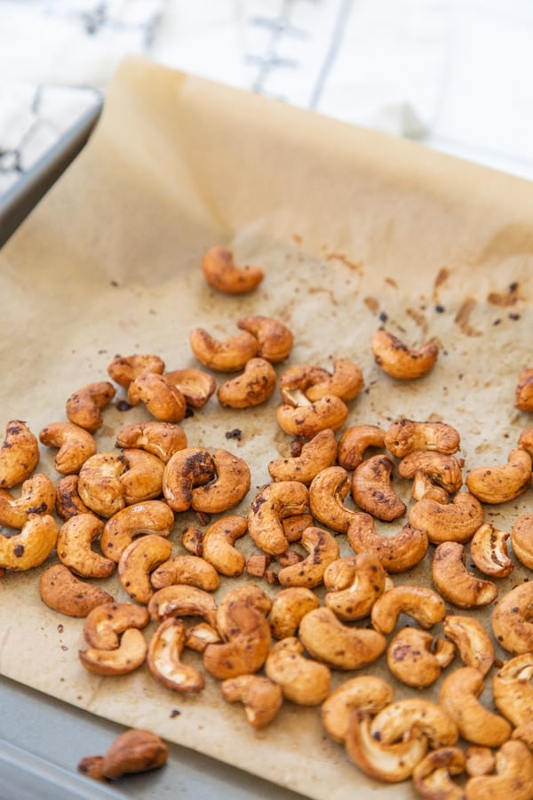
The width across the cashew nut at pixel 339,641 works out to 14 millimetres.
The longest visible dimension of the cashew nut at pixel 339,641 is 27 millimetres.
The distance from the camera to the cashew nut at pixel 339,641 comes out to 441 millimetres.
